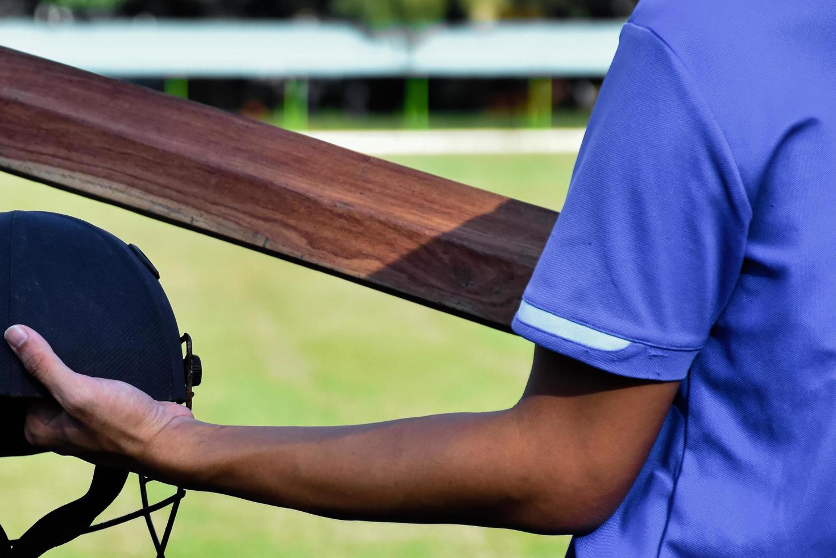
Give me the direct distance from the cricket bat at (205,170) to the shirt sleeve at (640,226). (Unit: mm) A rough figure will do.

458

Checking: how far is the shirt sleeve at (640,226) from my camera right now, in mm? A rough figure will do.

1009

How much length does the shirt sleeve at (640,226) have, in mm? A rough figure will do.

196

